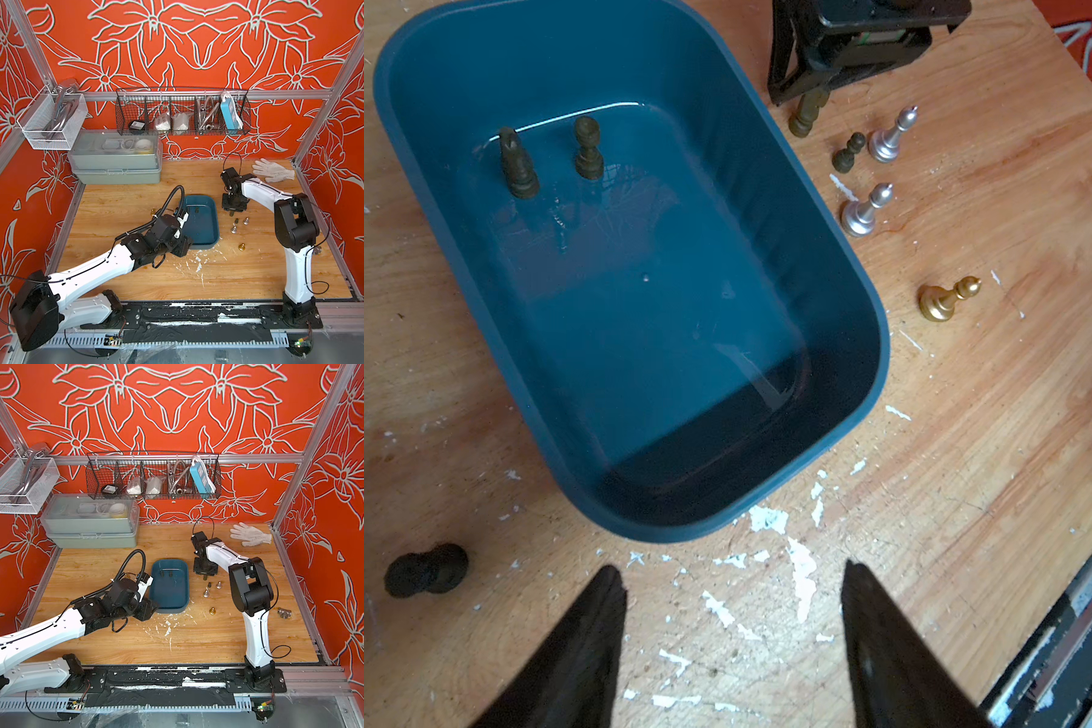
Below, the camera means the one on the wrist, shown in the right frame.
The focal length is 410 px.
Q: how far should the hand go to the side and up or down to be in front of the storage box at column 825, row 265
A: The offset is 2.0in right and 1.2in up.
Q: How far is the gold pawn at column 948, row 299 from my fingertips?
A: Close to 9.9in.
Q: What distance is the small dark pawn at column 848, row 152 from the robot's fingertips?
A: Looks like 11.2in.
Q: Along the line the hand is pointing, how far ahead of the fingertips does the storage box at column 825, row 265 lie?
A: 5.9in or so.
